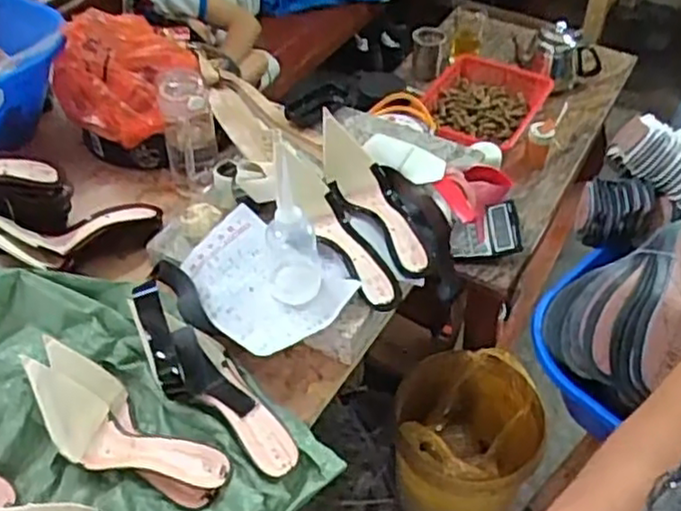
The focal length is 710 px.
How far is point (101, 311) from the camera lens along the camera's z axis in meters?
0.83

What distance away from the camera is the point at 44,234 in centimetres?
93.0

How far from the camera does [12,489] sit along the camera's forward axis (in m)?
0.71

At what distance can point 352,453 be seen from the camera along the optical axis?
4.904 ft

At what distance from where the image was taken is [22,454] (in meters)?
0.72

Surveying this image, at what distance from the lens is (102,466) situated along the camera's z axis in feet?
2.35

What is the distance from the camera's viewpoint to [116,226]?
36.56 inches

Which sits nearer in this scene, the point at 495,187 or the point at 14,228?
the point at 14,228

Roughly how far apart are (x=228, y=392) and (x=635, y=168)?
0.72 m

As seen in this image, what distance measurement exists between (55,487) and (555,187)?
1.05 metres

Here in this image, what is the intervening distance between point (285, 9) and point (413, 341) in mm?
1308

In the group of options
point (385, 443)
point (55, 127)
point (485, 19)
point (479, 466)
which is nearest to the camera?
point (55, 127)

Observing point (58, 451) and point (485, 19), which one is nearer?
point (58, 451)

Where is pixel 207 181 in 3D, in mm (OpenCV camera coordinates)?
(-191, -106, 1023)

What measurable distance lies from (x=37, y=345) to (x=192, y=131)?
14.62 inches

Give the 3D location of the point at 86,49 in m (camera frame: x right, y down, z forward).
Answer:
(-0.359, -0.291, 1.012)

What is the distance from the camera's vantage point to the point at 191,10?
1.81m

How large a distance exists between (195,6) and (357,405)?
1.07 metres

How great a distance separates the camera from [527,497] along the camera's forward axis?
143.7 cm

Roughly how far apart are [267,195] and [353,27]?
5.257ft

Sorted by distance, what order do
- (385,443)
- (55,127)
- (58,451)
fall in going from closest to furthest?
(58,451), (55,127), (385,443)

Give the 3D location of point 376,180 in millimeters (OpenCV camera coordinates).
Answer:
(48, -100, 953)

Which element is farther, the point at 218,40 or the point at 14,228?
the point at 218,40
